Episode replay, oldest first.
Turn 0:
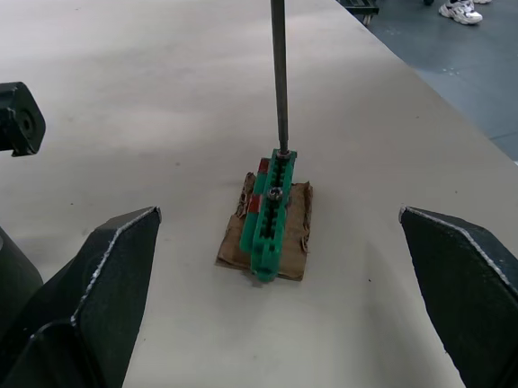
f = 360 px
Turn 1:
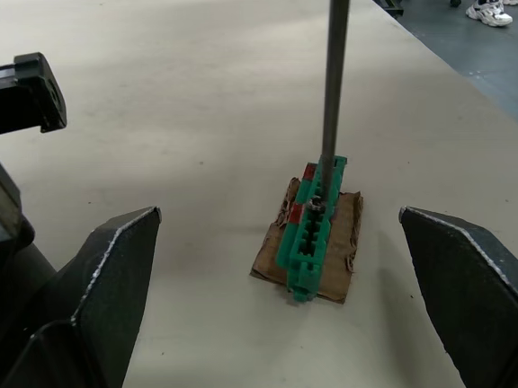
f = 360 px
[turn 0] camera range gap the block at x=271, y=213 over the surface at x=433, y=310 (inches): 1.3
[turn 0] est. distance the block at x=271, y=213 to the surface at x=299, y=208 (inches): 0.6
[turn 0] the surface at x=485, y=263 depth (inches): 2.6
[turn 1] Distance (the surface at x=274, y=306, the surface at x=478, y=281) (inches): 1.9
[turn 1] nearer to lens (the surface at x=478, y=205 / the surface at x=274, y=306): surface at x=274, y=306
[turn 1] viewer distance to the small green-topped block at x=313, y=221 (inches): 3.9
